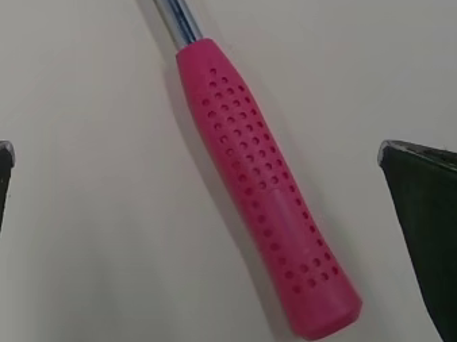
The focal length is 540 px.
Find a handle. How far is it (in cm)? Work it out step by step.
Location: (321, 302)
Edge pixels: (192, 45), (334, 331)
Span in the image = √((334 - 192)² + (331 - 45)²) = 319 px
True span ≈ 10.1 cm
Depth = focal length × true span / span in the image = 540 × 10.1 / 319 = 17.1 cm
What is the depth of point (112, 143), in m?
0.18
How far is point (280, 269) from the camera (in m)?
0.17
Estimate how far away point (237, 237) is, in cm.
17.9
